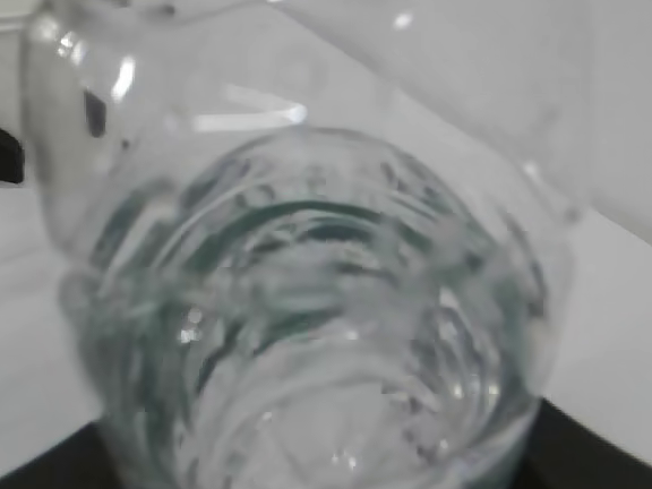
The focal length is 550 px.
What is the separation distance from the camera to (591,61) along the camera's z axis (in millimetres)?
416

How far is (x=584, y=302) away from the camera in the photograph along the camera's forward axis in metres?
0.41

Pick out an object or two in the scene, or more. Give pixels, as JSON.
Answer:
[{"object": "clear bottle", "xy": [316, 340]}]

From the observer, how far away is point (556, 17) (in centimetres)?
42.4

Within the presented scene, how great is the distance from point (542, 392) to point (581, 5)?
10.87 inches

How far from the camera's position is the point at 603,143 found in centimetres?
43.9

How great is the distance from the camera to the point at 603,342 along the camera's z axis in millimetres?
383

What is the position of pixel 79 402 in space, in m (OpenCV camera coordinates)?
(-0.147, 0.094, 0.339)

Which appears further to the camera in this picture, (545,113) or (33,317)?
(545,113)

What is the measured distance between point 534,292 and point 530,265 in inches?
1.08

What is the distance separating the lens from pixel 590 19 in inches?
15.81

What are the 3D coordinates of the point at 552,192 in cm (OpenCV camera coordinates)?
(20.1, -4.6, 49.3)

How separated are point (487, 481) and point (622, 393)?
12.44 inches

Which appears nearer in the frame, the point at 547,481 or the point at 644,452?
the point at 547,481

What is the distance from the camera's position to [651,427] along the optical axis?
336 millimetres

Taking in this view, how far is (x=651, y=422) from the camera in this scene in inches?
13.35

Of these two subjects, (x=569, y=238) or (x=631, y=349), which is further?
(x=569, y=238)
